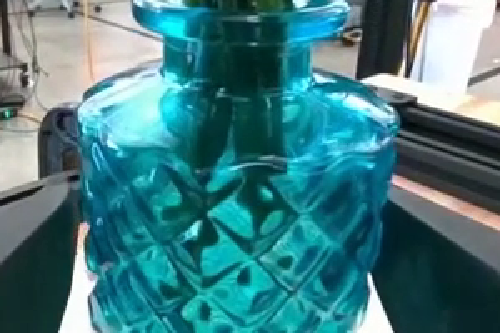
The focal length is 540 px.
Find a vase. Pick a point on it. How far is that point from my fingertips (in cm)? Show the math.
Where the fingertips would meet: at (221, 202), depth ≈ 11.0 cm
Vase: at (239, 155), depth ≈ 8.0 cm
Ahead = object depth - fingertip depth = 8.0 - 11.0 = -3.0 cm
Right of the fingertips ≈ 0.0 cm
Down from the fingertips ≈ -1.2 cm
Straight-line distance = √(ahead² + right² + down²) = √((-3.0)² + 0.0² + (-1.2)²) = 3.2 cm
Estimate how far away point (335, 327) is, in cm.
9.1
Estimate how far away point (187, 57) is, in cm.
8.5
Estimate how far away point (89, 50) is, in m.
3.674
